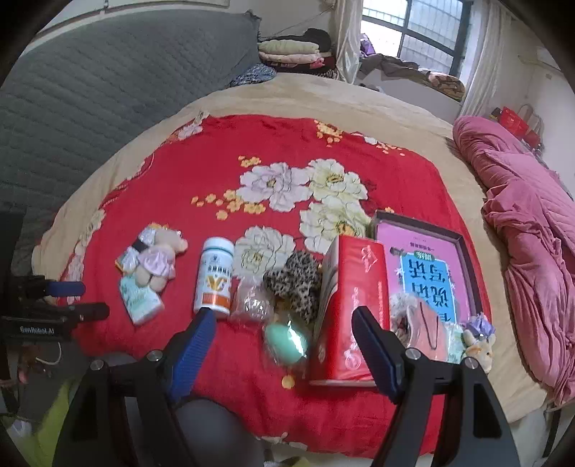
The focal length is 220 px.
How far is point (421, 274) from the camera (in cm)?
34.3
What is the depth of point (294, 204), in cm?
42.5
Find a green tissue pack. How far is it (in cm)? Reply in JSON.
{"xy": [140, 300], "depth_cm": 25.7}
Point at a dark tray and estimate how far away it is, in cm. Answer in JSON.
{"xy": [464, 253], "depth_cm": 35.5}
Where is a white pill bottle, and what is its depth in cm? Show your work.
Location: (214, 276)
Edge pixels: (197, 274), (232, 277)
Size in the image = sqrt((232 - 197)^2 + (277 - 274)^2) = 35 px
Physical size: about 4.7 cm
Depth = focal length * physical size / size in the image = 220 * 4.7 / 35 = 29.5 cm
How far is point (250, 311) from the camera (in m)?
0.264
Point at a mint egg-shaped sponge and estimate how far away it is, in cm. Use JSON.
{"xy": [286, 341], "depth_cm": 23.9}
